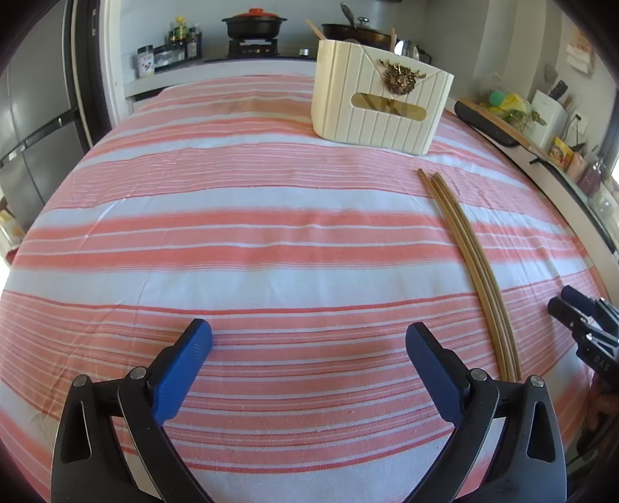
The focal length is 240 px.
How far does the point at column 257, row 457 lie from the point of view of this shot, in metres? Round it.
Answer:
0.07 metres
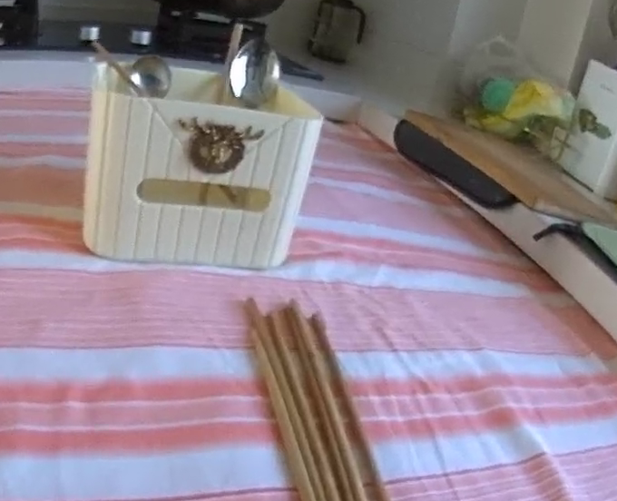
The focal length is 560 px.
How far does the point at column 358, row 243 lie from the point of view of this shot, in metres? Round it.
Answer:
0.53 metres
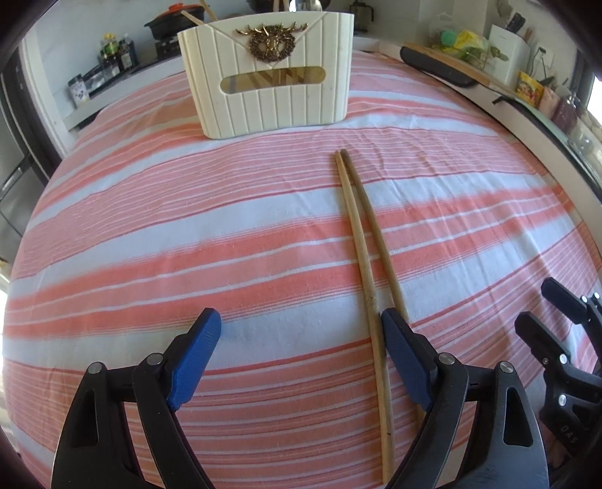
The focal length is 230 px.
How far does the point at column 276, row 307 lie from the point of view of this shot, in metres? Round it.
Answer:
0.12 metres
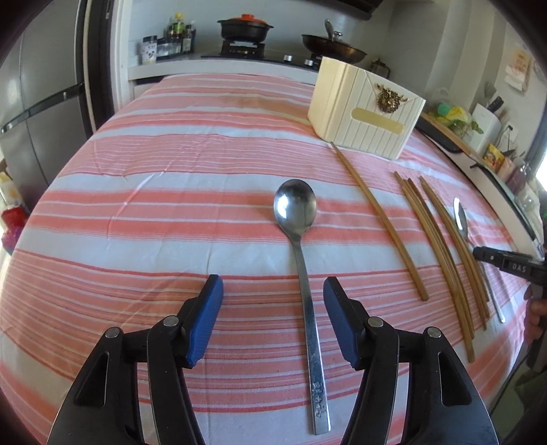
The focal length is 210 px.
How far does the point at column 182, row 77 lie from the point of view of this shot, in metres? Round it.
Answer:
0.48 metres
